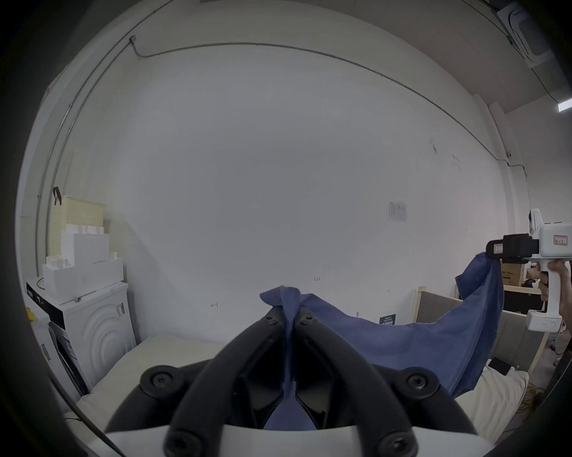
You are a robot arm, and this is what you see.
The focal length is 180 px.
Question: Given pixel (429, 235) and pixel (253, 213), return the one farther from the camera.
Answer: Pixel (429, 235).

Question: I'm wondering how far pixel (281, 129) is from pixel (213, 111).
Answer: Roughly 534 mm.

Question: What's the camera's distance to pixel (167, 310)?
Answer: Roughly 953 mm.

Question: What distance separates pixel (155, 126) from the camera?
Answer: Roughly 1006 mm.

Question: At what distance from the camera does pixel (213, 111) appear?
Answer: Roughly 1078 mm.

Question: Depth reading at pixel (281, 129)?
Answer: Roughly 1149 mm.

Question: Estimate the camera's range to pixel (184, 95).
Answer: Roughly 1048 mm.

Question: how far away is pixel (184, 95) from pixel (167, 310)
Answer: Roughly 1633 mm.

